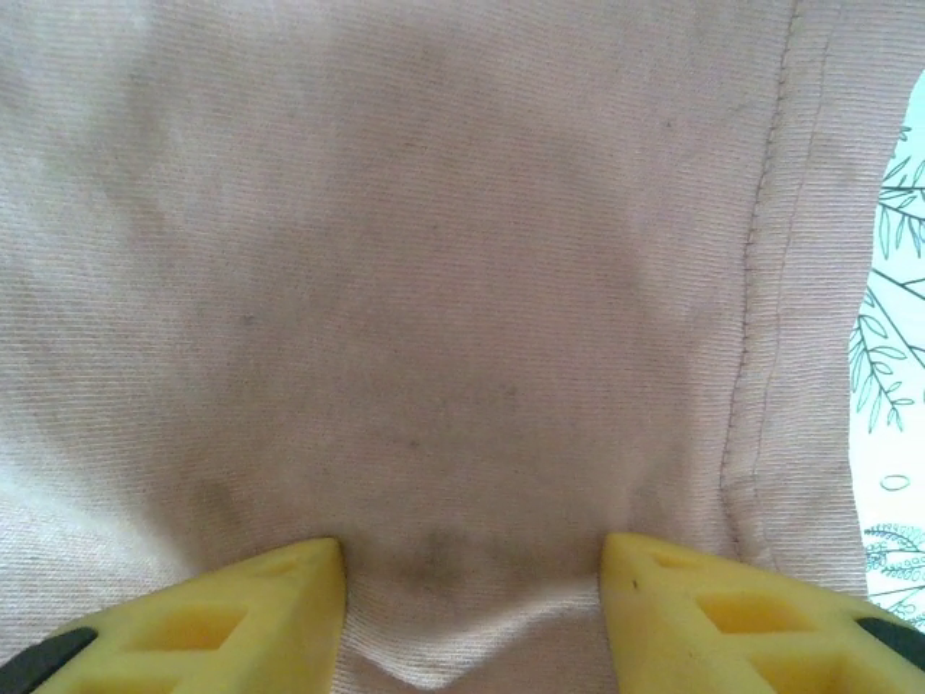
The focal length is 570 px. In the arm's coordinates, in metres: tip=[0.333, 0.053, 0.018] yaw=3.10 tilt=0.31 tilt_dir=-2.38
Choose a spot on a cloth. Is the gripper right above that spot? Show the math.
Cloth: at (464, 289)
Spot straight below the gripper: (465, 540)
Gap right in the picture ≈ 0.000 m
Gap up in the picture ≈ 0.045 m
Picture right, in the arm's axes = (cos(yaw), sin(yaw)) = (cos(3.10), sin(3.10)) = (-0.999, 0.042)
Picture up, in the arm's axes = (-sin(yaw), cos(yaw)) = (-0.042, -0.999)
Move = gap right × picture right + gap up × picture up = 0.000 × (-0.999, 0.042) + 0.045 × (-0.042, -0.999) = (-0.002, -0.045) m
Target = tip + move = (0.333, 0.053) + (-0.002, -0.045) = (0.331, 0.008) m
Length of the move = √((-0.002)² + (-0.045)²) = 0.045 m
Lined up (within 0.02 m)? 0.045 ≥ 0.02, so no
